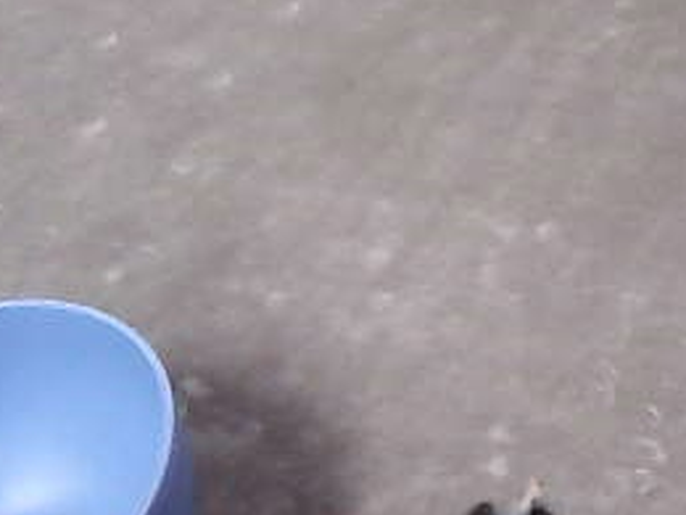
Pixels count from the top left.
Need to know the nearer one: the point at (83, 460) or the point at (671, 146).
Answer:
point at (83, 460)
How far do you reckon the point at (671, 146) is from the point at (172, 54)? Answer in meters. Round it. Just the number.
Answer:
0.28
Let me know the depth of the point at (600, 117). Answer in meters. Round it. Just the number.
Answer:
0.52
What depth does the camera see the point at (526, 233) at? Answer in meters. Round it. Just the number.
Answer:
0.47
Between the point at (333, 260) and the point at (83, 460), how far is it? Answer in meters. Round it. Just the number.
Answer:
0.13
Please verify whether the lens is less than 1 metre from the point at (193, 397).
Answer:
yes
